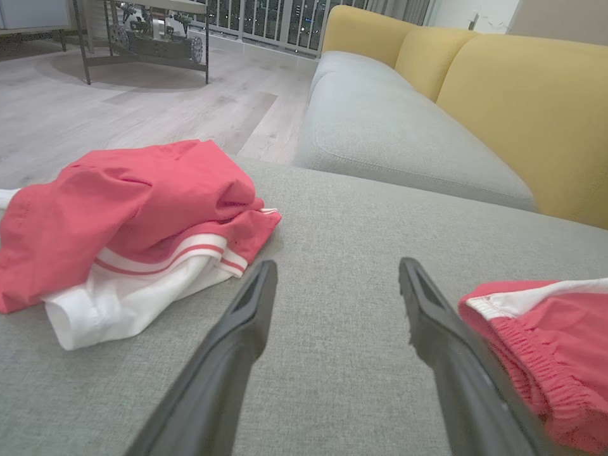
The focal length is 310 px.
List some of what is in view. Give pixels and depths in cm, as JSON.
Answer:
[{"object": "mustard-yellow padded backrest", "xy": [563, 114], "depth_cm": 65.2}]

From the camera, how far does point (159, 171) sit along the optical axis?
8.87 inches

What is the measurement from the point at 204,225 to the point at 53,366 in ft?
0.381

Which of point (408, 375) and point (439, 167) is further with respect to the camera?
point (439, 167)

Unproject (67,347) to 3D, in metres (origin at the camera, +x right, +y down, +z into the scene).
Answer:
(-0.132, 0.067, 0.184)

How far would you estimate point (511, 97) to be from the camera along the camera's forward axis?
2.808ft

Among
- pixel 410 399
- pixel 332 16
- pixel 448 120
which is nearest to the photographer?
pixel 410 399

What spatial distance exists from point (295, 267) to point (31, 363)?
175 millimetres

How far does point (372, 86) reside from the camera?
115.6 cm

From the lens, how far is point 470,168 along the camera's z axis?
0.643 metres

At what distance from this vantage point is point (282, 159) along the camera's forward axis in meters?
1.332

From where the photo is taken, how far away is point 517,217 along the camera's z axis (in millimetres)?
418

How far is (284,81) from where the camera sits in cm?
251.9

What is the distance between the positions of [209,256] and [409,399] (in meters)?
0.161

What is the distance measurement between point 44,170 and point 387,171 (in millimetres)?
1011

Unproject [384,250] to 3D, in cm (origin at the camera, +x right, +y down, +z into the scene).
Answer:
(7.9, 2.2, 30.2)

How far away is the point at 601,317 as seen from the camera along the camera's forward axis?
0.715ft

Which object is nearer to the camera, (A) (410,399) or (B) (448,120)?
(A) (410,399)
